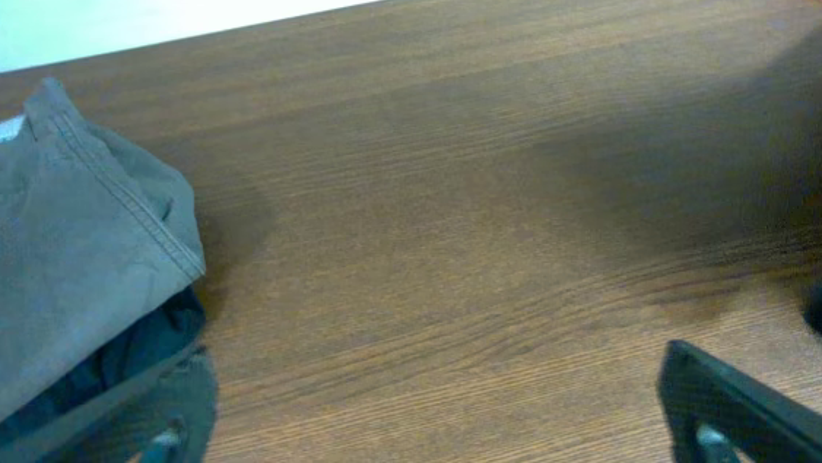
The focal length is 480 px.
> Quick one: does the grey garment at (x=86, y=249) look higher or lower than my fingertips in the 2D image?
higher
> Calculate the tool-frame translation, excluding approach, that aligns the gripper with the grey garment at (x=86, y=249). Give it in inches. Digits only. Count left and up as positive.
[+8.9, -3.4]
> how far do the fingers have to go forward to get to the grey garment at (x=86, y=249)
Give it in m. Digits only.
0.184
